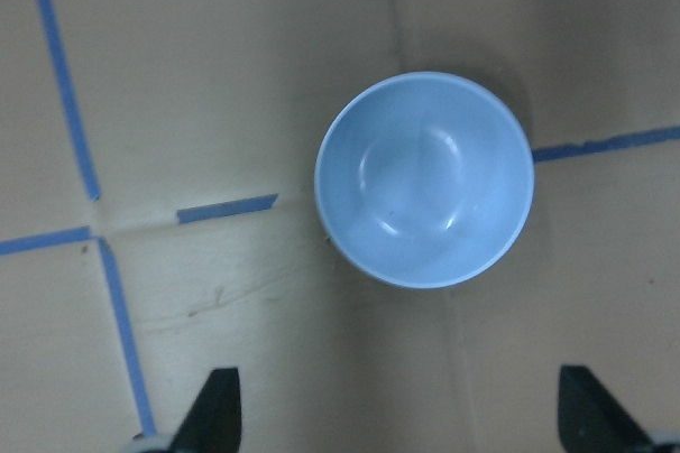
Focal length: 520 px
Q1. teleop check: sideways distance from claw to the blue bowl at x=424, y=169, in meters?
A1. Right by 0.032 m

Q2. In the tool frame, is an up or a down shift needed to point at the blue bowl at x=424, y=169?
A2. Up

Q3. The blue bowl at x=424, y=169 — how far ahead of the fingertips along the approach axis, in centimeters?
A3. About 21.2 cm

